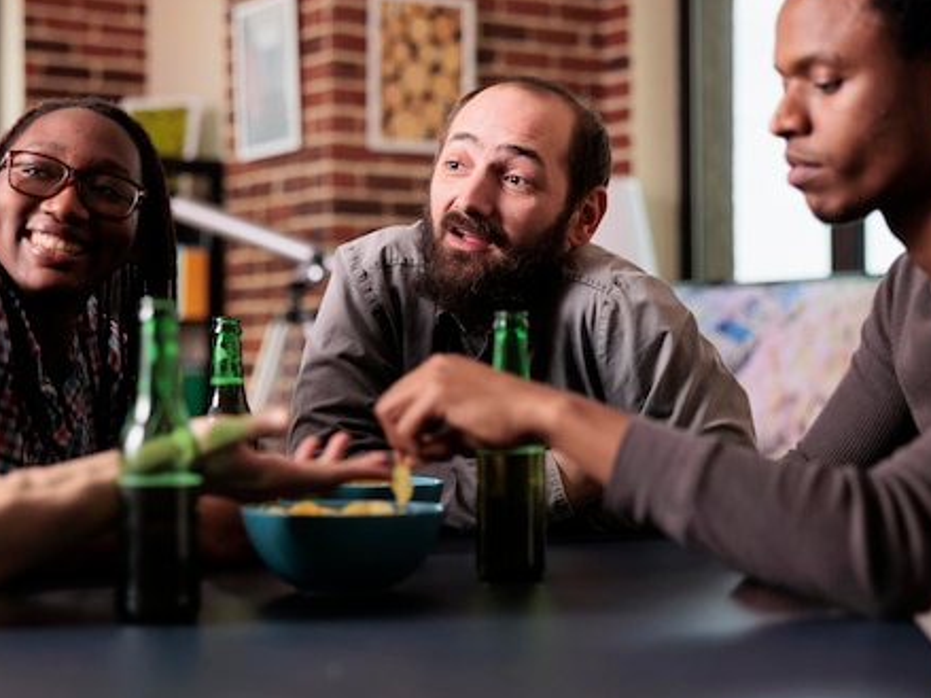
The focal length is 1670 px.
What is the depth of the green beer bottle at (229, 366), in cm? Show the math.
Edge pixels: (231, 317), (229, 414)
Physical size: about 10.5 cm
Apparent size = sqrt((231 - 229)^2 + (414 - 317)^2) = 97 px
Depth = focal length * physical size / apparent size = 1670 * 10.5 / 97 = 180.8 cm
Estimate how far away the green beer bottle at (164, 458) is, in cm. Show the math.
Edge pixels: (162, 298), (157, 623)
Physical size: about 22.2 cm
Apparent size = sqrt((162 - 157)^2 + (623 - 298)^2) = 325 px
Depth = focal length * physical size / apparent size = 1670 * 22.2 / 325 = 114.1 cm
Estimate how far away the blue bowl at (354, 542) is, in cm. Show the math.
Edge pixels: (242, 523), (441, 528)
Physical size: about 15.1 cm
Apparent size = sqrt((441 - 242)^2 + (528 - 523)^2) = 199 px
Depth = focal length * physical size / apparent size = 1670 * 15.1 / 199 = 126.7 cm
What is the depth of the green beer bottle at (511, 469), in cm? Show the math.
Edge pixels: (511, 311), (511, 583)
Physical size: about 22.6 cm
Apparent size = 583 - 311 = 272 px
Depth = focal length * physical size / apparent size = 1670 * 22.6 / 272 = 138.8 cm
